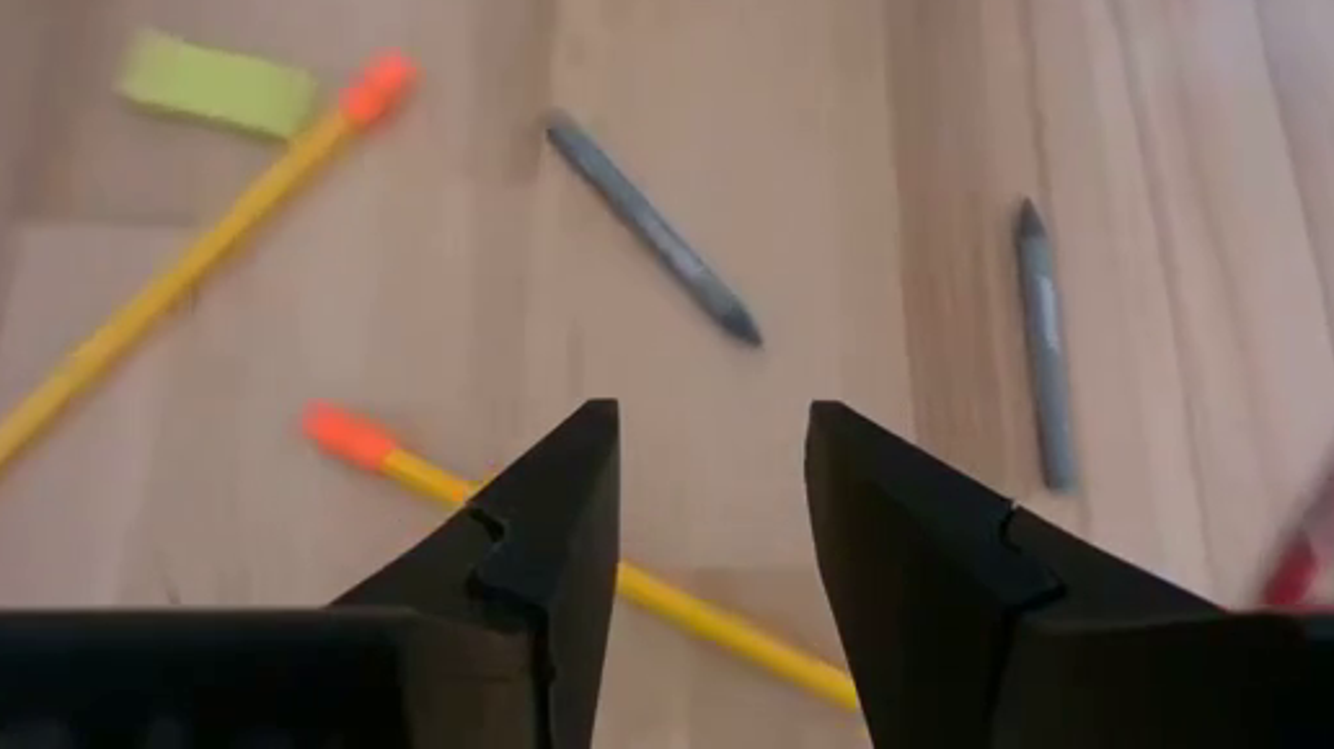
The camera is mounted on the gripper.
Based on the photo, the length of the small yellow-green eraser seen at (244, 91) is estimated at 0.051 m.
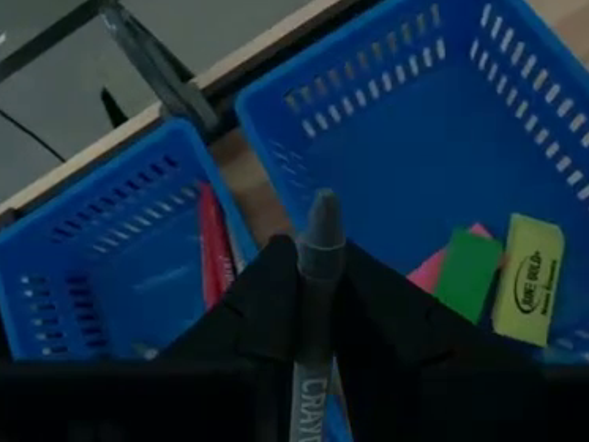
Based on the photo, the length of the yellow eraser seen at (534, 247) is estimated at 0.047 m.
